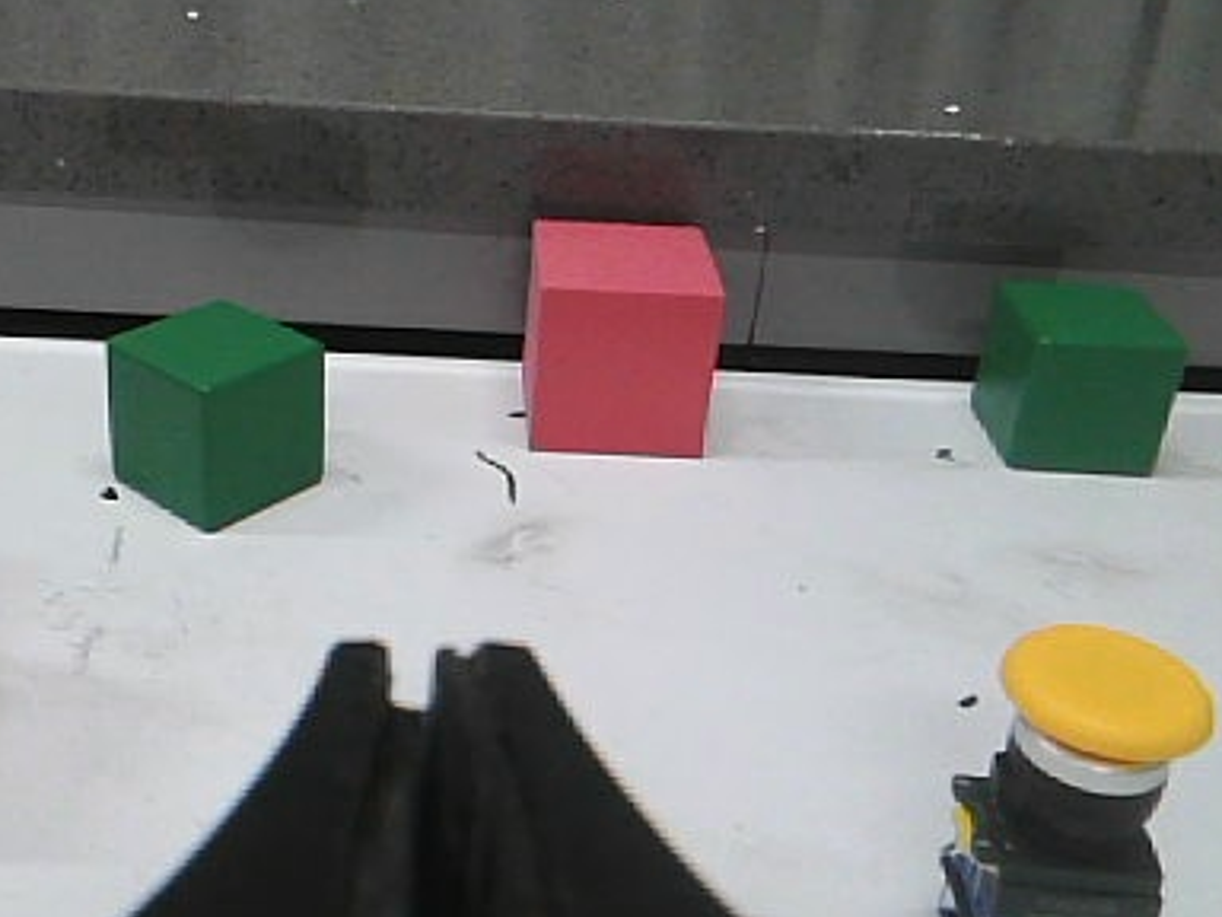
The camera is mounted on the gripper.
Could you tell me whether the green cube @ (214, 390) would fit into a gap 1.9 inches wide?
No.
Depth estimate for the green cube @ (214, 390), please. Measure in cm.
44.5 centimeters.
